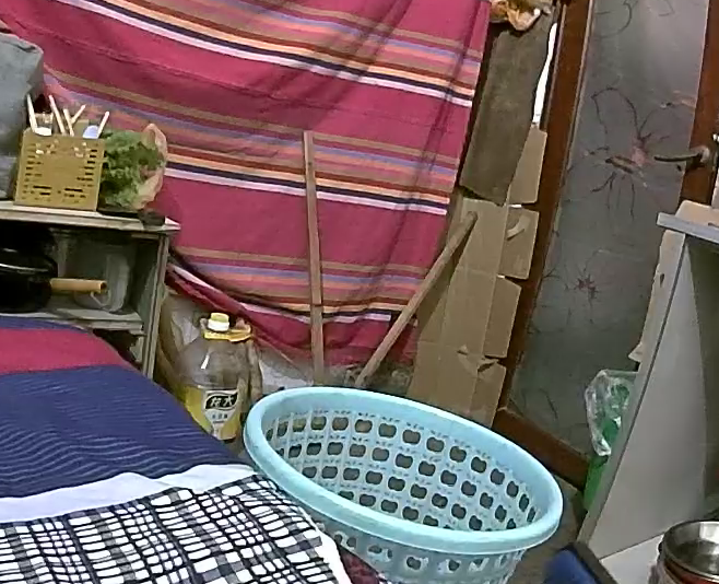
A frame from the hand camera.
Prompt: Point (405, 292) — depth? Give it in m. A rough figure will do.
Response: 2.04 m or so.

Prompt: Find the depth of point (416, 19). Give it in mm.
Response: 1844 mm or so.

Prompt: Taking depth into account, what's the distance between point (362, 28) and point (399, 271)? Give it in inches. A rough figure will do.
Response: Roughly 28 in in a straight line.

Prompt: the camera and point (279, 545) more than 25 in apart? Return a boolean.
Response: false

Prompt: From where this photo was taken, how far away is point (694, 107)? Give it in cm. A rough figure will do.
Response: 158 cm from the camera.

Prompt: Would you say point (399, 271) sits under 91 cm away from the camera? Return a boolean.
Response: false

